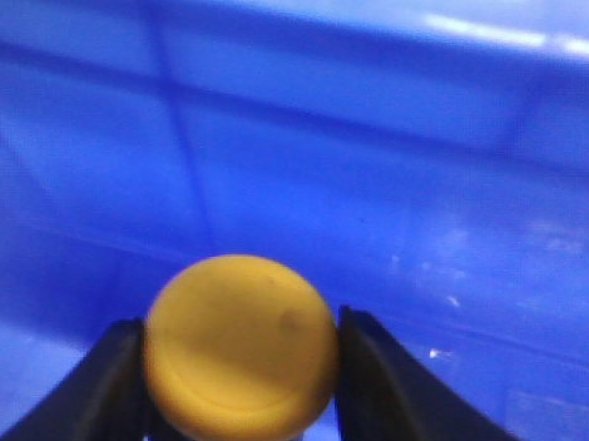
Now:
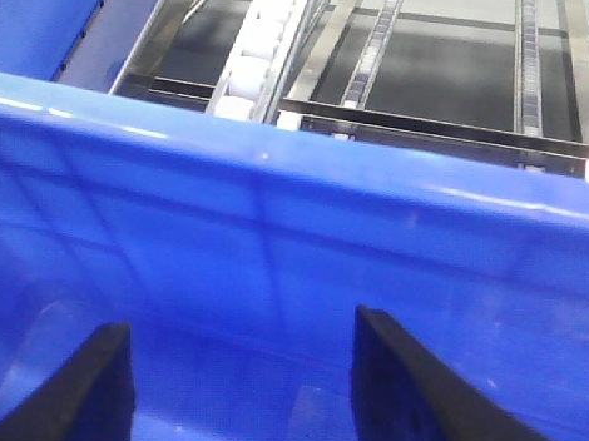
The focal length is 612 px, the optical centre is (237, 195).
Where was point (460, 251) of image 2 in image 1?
[435, 116]
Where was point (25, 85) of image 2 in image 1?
out of view
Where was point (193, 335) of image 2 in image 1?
[109, 251]
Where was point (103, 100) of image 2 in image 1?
out of view
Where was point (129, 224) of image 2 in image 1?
out of view
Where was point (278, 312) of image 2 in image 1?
[203, 219]
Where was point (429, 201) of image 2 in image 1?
[398, 30]
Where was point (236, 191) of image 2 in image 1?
[125, 29]
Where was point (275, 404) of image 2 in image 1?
hidden
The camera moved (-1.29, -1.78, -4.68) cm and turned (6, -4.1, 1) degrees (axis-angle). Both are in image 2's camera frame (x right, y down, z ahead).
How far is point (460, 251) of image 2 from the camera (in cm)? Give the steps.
Same point in image 1: (435, 116)
Lens distortion: small
With the camera's turn undone = (435, 116) rotated by (-6, 4.1, -1) degrees = (482, 175)
Shift in y = 175 - 251 = -76 px
Pixels from centre = 175 - 195 = -20 px
Depth = (focal length · move down - pixels from centre · move ahead) / shift = (612 · (-1.78) - (-20) · (-4.68)) / (-76) = (-1089.36 - 93.6) / (-76) = -1182.96 / (-76) = 15.6 cm
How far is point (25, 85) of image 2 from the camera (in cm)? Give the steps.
Same point in image 1: out of view, so can't triangulate
Estimated depth ≈ 17.5 cm
